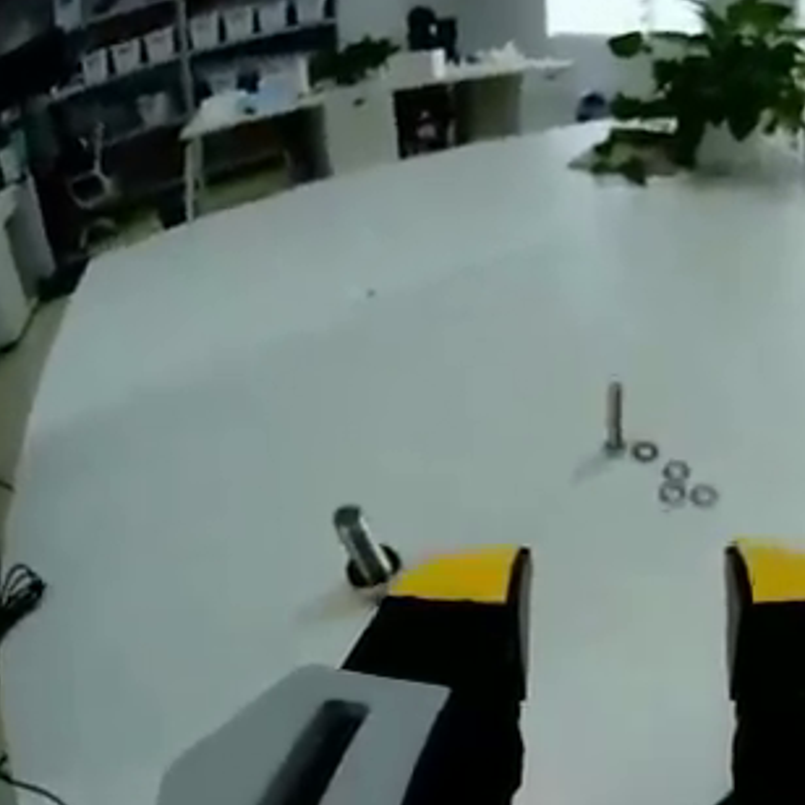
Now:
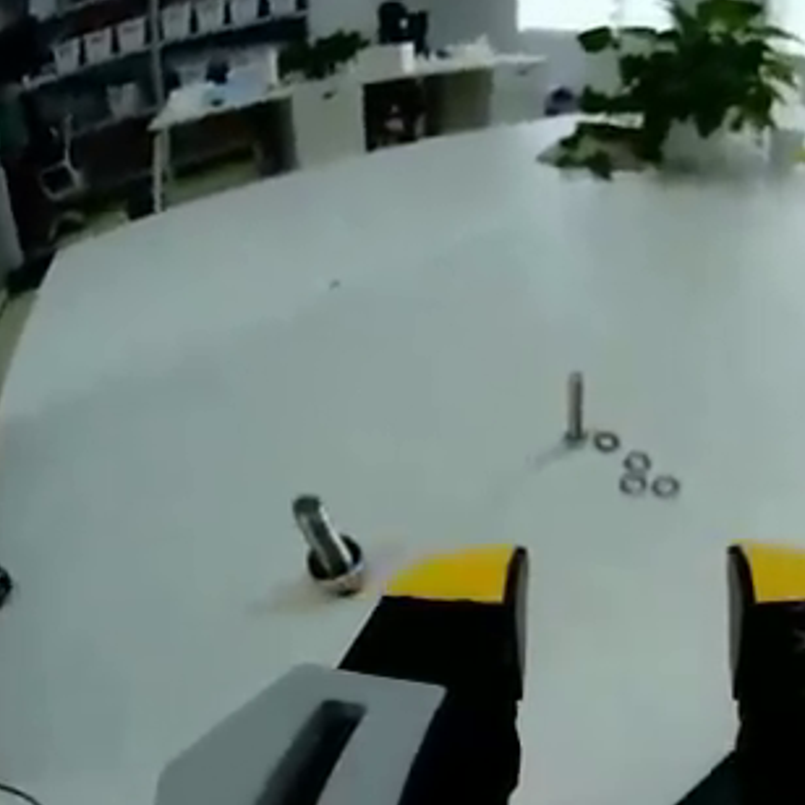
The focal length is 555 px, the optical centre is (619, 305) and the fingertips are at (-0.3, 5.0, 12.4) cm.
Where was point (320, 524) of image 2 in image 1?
[360, 534]
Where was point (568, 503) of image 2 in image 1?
[606, 513]
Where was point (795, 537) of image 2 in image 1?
out of view
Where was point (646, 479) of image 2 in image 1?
[685, 488]
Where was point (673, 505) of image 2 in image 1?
[711, 514]
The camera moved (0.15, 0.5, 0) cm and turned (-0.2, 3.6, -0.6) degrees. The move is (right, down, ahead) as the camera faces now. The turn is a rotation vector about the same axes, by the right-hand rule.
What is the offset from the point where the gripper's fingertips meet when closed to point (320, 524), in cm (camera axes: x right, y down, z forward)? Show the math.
Same point in image 1: (360, 534)
Lens distortion: too large to triangulate
Depth by eye ≈ 24.4 cm
Right of the camera ≈ -15.7 cm
Down from the camera ≈ 11.5 cm
Offset = (right, down, depth) − fingertips = (-15.7, 11.5, 24.4) − (-0.3, 5.0, 12.4) = (-15.4, 6.5, 12.0) cm
Between the fingers? no
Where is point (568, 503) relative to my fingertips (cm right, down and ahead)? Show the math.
Same point in image 1: (606, 513)
Lens distortion: small
Without the rotation = (606, 513) rotated by (0.2, -3.6, 0.6) degrees = (569, 511)
Shift in y = 511 − 503 = 8 px, too small to triangulate
Depth by eye ≈ 34.5 cm
Right of the camera ≈ -3.3 cm
Down from the camera ≈ 12.9 cm
Offset = (right, down, depth) − fingertips = (-3.3, 12.9, 34.5) − (-0.3, 5.0, 12.4) = (-3.0, 7.9, 22.1) cm
Between the fingers? no
